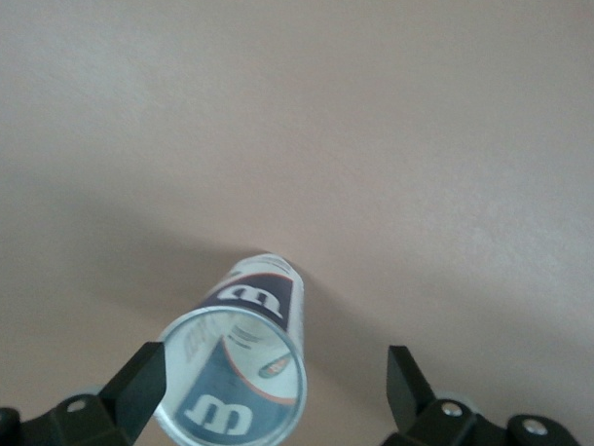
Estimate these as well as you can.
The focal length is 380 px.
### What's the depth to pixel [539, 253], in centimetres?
37.8

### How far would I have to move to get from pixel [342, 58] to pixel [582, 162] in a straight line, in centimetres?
26.2

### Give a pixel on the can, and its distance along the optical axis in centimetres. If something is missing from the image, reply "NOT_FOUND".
[261, 301], 21.6 cm

